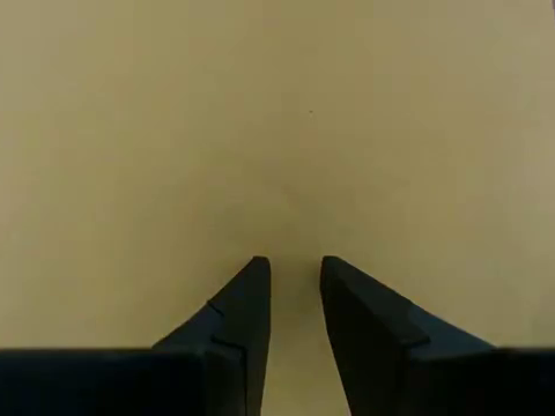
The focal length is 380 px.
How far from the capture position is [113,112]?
10.7 cm

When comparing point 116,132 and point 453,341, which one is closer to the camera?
point 453,341

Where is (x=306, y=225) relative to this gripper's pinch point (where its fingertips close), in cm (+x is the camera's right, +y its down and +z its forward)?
(0.2, -1.5, 0.3)

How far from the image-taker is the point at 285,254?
11.1cm

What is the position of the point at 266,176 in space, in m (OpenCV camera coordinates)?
(-0.003, -0.009, 0.111)

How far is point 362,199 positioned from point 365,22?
5.5 centimetres

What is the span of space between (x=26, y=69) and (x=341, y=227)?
0.335ft

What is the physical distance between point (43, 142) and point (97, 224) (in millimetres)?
28

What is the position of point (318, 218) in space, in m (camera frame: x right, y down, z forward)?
(0.012, 0.003, 0.113)

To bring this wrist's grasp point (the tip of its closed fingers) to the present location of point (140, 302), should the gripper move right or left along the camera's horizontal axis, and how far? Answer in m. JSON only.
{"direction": "left", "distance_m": 0.046}

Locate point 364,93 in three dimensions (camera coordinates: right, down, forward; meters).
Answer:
(0.027, -0.035, 0.116)

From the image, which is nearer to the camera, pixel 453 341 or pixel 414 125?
pixel 453 341

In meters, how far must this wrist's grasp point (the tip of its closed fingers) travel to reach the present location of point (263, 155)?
0.038

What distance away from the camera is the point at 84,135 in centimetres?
10.6

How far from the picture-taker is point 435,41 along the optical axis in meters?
0.120

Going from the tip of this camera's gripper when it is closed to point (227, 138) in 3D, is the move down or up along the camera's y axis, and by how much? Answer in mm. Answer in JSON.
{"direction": "up", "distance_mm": 41}

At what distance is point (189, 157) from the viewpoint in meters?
0.109

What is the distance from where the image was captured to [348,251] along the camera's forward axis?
4.46 inches

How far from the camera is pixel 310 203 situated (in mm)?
113

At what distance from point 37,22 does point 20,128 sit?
3.1 cm

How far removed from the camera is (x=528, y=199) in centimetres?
12.2

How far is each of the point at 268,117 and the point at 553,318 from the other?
11.1 centimetres

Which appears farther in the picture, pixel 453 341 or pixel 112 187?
pixel 112 187

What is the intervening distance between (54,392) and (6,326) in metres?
0.089

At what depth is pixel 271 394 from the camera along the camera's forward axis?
0.110 meters
